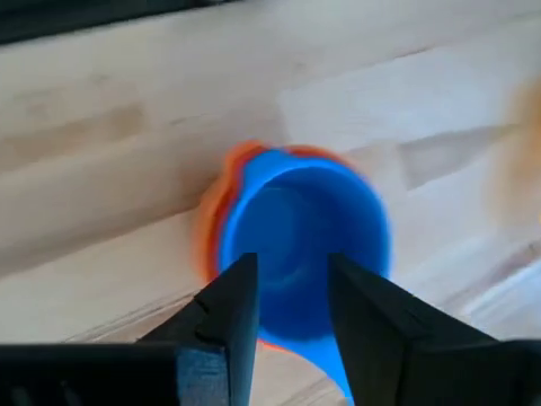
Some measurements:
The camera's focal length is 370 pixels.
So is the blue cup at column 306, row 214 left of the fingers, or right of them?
Going by the photo, right.
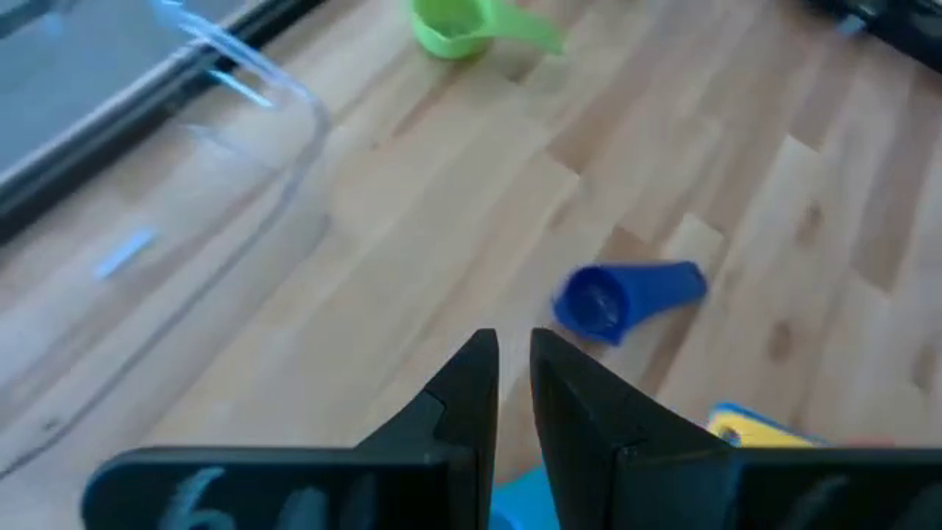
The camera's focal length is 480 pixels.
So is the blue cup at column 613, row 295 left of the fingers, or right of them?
Going by the photo, right.
